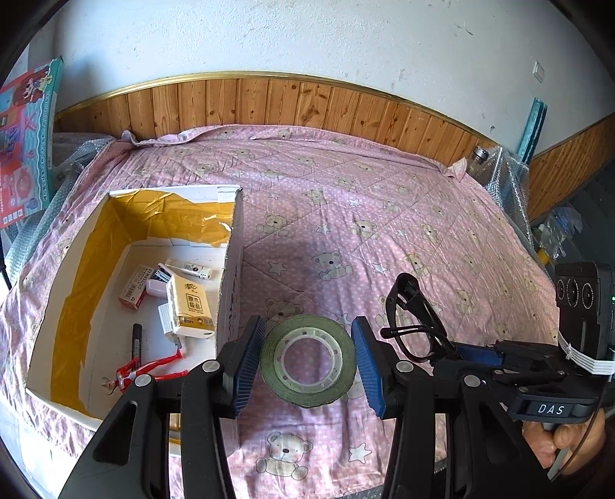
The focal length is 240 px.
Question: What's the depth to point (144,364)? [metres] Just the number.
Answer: 0.229

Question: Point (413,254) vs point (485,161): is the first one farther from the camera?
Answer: no

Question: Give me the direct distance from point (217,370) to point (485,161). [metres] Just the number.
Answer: 1.038

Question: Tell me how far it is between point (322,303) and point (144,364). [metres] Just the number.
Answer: 0.266

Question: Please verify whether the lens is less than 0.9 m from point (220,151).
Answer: yes

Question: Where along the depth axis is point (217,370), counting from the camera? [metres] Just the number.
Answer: 0.076

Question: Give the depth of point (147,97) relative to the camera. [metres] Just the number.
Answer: 0.464

